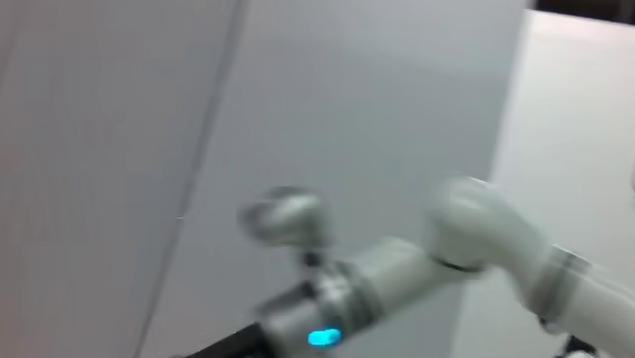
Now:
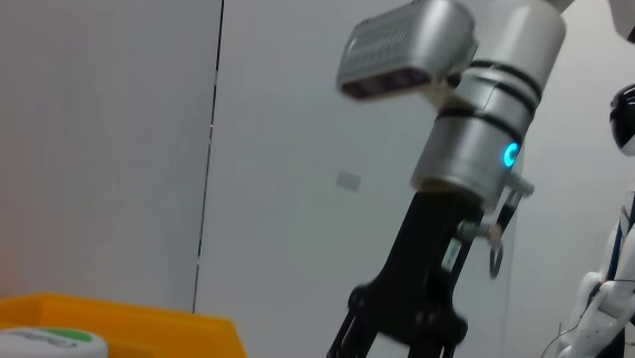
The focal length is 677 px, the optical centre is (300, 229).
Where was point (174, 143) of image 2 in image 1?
[134, 260]
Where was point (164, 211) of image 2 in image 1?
[109, 324]
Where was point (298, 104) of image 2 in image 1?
[258, 246]
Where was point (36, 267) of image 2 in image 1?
out of view
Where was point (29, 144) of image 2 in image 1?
[1, 251]
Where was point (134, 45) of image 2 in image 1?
[120, 169]
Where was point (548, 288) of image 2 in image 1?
out of view
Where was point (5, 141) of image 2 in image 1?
out of view
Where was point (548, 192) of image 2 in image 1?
[471, 350]
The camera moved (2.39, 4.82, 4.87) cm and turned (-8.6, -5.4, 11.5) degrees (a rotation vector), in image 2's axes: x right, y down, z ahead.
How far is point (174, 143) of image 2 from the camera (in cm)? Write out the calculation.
Match in image 1: (134, 260)
Lens distortion: small
With the camera's turn undone = (134, 260) rotated by (8.6, 5.4, -11.5) degrees = (199, 185)
Shift in y = 185 − 143 = 42 px
Pixels from centre = 185 − 229 = -44 px
Depth = (focal length × move down − pixels from centre × move ahead) / shift = (677 × 4.82 − (-44) × 4.87) / 42 = (3263.14 − (-214.28)) / 42 = 3477.42 / 42 = 82.8 cm
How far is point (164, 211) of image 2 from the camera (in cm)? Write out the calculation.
Match in image 1: (109, 324)
Lens distortion: small
With the camera's turn undone = (109, 324) rotated by (8.6, 5.4, -11.5) degrees = (190, 250)
Shift in y = 250 − 211 = 39 px
Pixels from centre = 250 − 229 = 21 px
Depth = (focal length × move down − pixels from centre × move ahead) / shift = (677 × 4.82 − 21 × 4.87) / 39 = (3263.14 − 102.27) / 39 = 3160.87 / 39 = 81.0 cm
